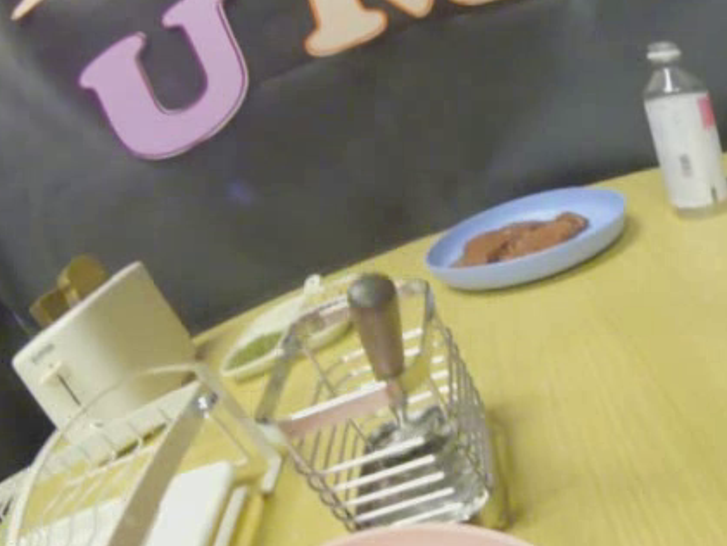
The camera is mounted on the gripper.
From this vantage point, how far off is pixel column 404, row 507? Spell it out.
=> twenty-three centimetres
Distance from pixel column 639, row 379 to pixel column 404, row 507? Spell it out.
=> fourteen centimetres
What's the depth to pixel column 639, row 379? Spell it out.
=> twenty-six centimetres
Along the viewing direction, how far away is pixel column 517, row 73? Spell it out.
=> seventy-three centimetres
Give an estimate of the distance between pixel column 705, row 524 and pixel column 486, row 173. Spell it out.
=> sixty-nine centimetres
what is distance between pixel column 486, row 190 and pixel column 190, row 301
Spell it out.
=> fifty-three centimetres
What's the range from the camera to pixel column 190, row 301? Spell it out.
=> ninety-seven centimetres
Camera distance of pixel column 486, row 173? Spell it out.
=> seventy-nine centimetres
